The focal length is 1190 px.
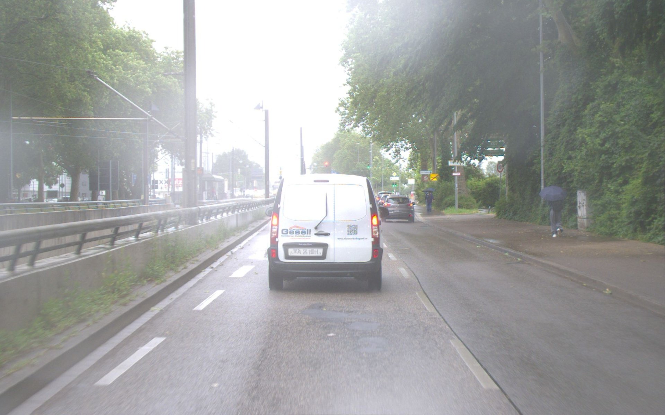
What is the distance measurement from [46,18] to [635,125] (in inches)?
1877

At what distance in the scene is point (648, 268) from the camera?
22.3 metres

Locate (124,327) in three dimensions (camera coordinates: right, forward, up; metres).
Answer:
(-2.16, 12.44, -1.30)

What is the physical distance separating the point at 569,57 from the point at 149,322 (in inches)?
1297

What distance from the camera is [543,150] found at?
5063 centimetres

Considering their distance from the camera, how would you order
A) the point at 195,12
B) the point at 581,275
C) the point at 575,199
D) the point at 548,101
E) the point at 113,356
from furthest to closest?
1. the point at 548,101
2. the point at 575,199
3. the point at 195,12
4. the point at 581,275
5. the point at 113,356

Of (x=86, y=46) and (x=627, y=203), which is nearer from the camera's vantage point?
(x=627, y=203)

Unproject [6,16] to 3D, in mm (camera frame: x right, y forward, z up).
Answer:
(-19239, 70555, 11044)

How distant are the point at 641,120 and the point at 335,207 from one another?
2301 cm

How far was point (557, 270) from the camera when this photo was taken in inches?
932

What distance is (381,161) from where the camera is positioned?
17.2m

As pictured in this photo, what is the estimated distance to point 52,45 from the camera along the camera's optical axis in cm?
7285

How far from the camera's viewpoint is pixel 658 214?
33.6 meters

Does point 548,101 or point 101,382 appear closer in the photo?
point 101,382

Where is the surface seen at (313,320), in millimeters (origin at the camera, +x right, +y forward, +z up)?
(-194, 13866, -1359)

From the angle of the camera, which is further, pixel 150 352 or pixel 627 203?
pixel 627 203

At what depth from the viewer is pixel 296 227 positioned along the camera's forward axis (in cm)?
1717

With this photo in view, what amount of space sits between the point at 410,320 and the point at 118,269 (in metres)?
3.68

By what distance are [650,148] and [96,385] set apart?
3006cm

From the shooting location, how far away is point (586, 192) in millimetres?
44234

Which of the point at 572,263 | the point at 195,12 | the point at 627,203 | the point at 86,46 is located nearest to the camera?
the point at 572,263

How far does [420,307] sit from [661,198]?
19311 mm

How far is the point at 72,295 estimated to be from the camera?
39.8 ft
